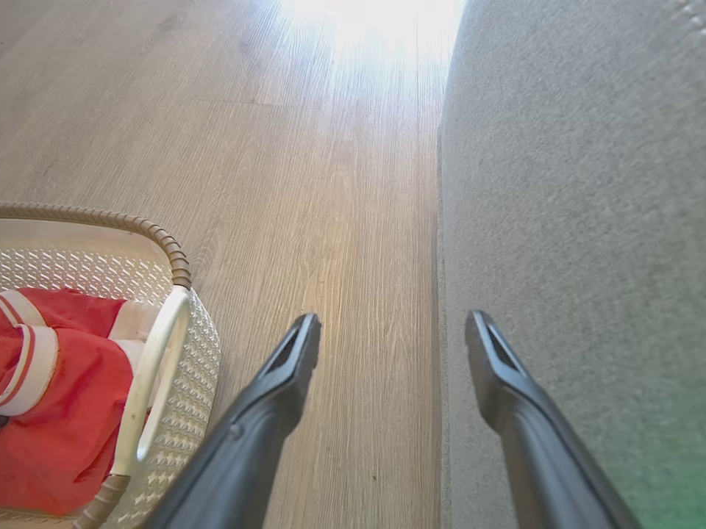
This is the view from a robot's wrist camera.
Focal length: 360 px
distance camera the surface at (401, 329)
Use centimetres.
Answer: 39.1 cm
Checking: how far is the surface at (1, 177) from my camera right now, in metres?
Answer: 0.518 m
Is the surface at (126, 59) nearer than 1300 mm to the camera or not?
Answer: yes
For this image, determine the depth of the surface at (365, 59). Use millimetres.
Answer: 637 mm
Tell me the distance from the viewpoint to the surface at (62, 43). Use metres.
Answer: 0.677 m
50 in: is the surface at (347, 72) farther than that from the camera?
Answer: no
